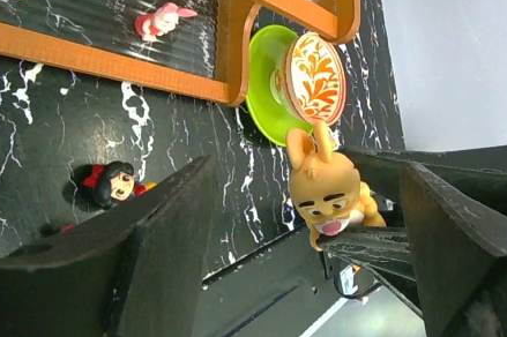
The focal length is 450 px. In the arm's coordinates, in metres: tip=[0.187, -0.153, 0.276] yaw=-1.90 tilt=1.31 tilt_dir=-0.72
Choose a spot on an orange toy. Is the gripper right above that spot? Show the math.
Orange toy: pixel (330, 197)
Where the gripper would land: (309, 161)
Gap right in the image ~ -0.001 m
Gap up in the image ~ -0.012 m
Image right, in the arm's axes = (cos(yaw), sin(yaw)) = (cos(-1.90), sin(-1.90)) = (-0.323, -0.946)
Image up, in the arm's axes = (-sin(yaw), cos(yaw)) = (0.946, -0.323)
Move = gap right * image right + gap up * image up = -0.001 * (-0.323, -0.946) + (-0.012) * (0.946, -0.323) = (-0.011, 0.005) m
Goal = tip + move = (0.187, -0.153) + (-0.011, 0.005) = (0.176, -0.148) m
Distance to move = sqrt((-0.011)**2 + 0.005**2) = 0.012 m
Lined up (within 0.02 m)? 0.012 < 0.02, so yes
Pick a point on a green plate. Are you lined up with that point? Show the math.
Green plate: pixel (274, 121)
Where the gripper would land: (309, 161)
Gap right in the image ~ 0.291 m, ignoring height (the point only appears left of the landing spot because of the viewpoint)
Gap up in the image ~ 0.091 m
Image right, in the arm's axes = (cos(yaw), sin(yaw)) = (cos(-1.90), sin(-1.90)) = (-0.323, -0.946)
Image up, in the arm's axes = (-sin(yaw), cos(yaw)) = (0.946, -0.323)
Move = gap right * image right + gap up * image up = 0.291 * (-0.323, -0.946) + 0.091 * (0.946, -0.323) = (-0.008, -0.305) m
Goal = tip + move = (0.187, -0.153) + (-0.008, -0.305) = (0.179, -0.458) m
Distance to move = sqrt((-0.008)**2 + (-0.305)**2) = 0.305 m
Lined up (within 0.02 m)? 0.305 >= 0.02, so no
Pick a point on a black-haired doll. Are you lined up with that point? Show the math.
Black-haired doll: pixel (112, 185)
Where the gripper would land: (309, 161)
Gap right in the image ~ 0.079 m, ignoring height (the point only appears left of the landing spot because of the viewpoint)
Gap up in the image ~ 0.002 m
Image right, in the arm's axes = (cos(yaw), sin(yaw)) = (cos(-1.90), sin(-1.90)) = (-0.323, -0.946)
Image up, in the arm's axes = (-sin(yaw), cos(yaw)) = (0.946, -0.323)
Move = gap right * image right + gap up * image up = 0.079 * (-0.323, -0.946) + 0.002 * (0.946, -0.323) = (-0.024, -0.075) m
Goal = tip + move = (0.187, -0.153) + (-0.024, -0.075) = (0.163, -0.228) m
Distance to move = sqrt((-0.024)**2 + (-0.075)**2) = 0.079 m
Lined up (within 0.02 m)? 0.079 >= 0.02, so no
